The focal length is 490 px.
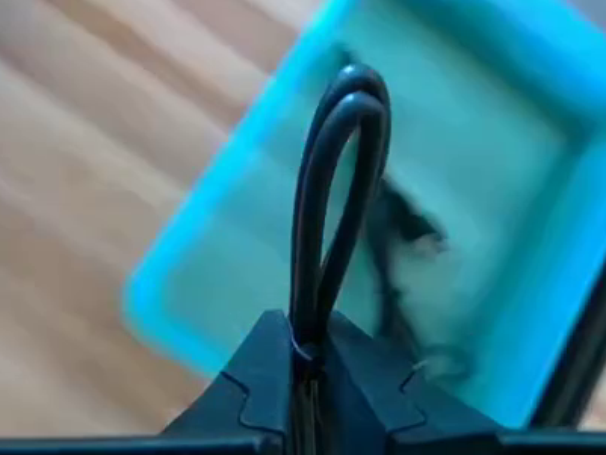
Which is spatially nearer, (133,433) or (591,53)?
(133,433)

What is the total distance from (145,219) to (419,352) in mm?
174

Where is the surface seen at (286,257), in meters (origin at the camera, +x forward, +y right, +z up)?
(0.284, -0.010, -0.018)

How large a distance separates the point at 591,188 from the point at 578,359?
98 millimetres

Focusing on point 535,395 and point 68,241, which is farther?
point 68,241

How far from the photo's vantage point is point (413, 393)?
6.9 centimetres

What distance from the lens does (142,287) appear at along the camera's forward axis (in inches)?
8.26

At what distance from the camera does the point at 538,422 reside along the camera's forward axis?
28.0cm

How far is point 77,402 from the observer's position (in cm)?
24.5

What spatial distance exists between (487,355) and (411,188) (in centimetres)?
10.5

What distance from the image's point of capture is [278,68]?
30.0cm

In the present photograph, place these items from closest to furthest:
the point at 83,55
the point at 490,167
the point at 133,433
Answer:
the point at 133,433, the point at 83,55, the point at 490,167

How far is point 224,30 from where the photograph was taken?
0.966ft

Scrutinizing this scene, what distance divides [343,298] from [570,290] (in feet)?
0.37

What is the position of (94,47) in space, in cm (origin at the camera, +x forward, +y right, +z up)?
(27.3, -11.9, 10.3)

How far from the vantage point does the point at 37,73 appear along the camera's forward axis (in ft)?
0.86

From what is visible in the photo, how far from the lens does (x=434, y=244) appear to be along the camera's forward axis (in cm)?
29.7
